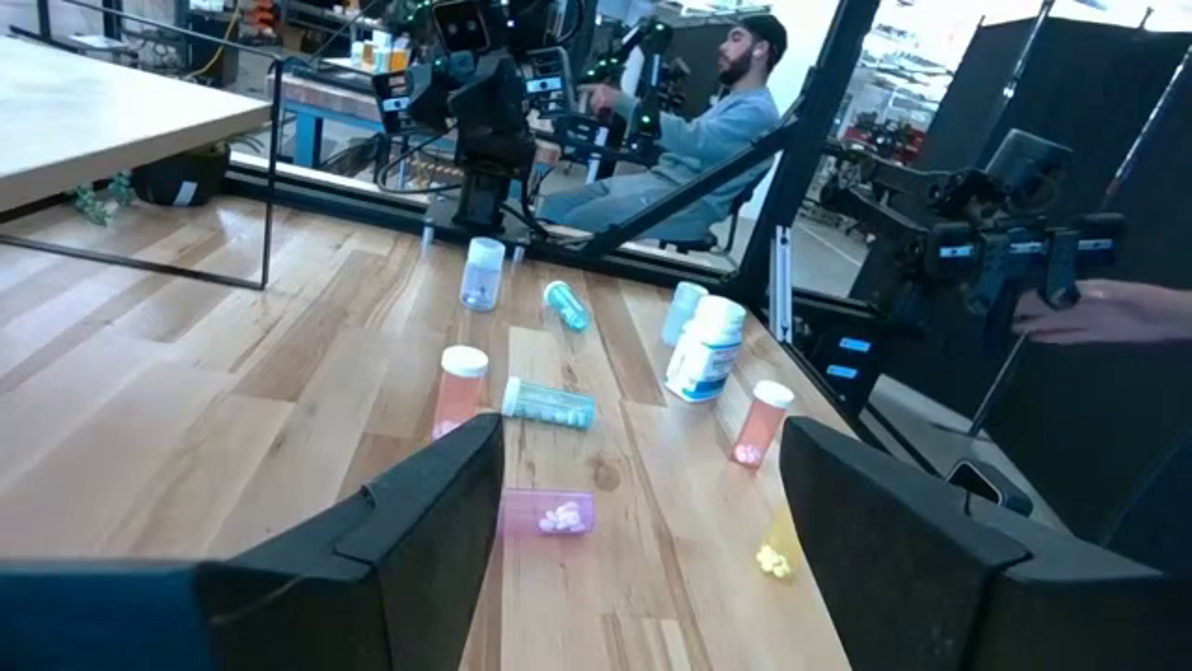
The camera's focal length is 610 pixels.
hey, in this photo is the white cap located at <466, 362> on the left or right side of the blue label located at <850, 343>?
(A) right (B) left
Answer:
B
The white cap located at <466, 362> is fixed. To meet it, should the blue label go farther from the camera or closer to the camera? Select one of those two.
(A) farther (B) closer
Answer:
B
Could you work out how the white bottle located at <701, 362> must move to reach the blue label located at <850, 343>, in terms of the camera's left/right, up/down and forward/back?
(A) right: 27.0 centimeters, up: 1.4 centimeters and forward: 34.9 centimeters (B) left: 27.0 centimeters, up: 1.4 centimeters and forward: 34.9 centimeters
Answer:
A
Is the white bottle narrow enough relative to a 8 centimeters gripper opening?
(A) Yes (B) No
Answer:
A
